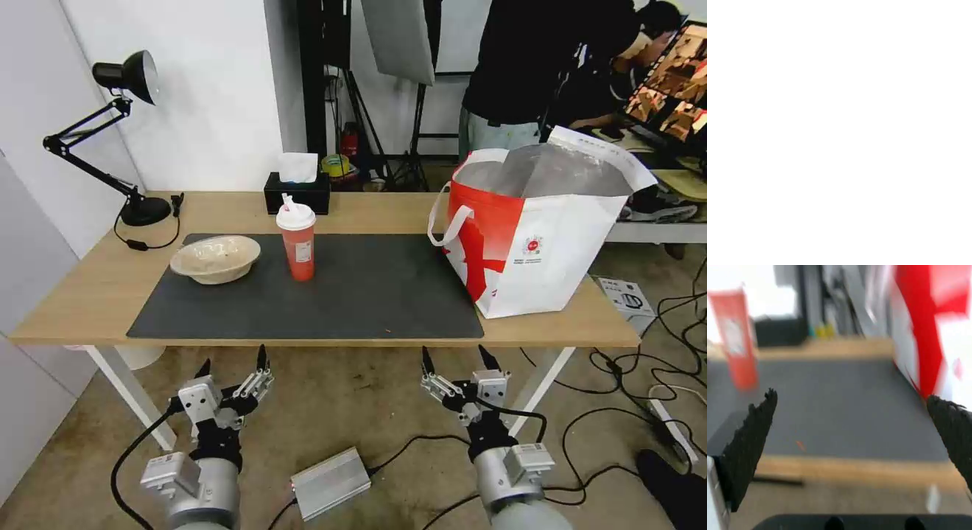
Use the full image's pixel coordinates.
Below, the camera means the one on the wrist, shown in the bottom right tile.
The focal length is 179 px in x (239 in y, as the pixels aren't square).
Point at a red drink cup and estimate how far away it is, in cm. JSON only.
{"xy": [735, 336], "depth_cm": 39.9}
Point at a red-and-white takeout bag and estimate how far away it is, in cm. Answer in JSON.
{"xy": [931, 327], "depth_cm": 27.6}
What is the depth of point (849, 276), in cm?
275.4
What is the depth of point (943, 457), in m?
0.27
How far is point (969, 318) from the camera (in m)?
0.24
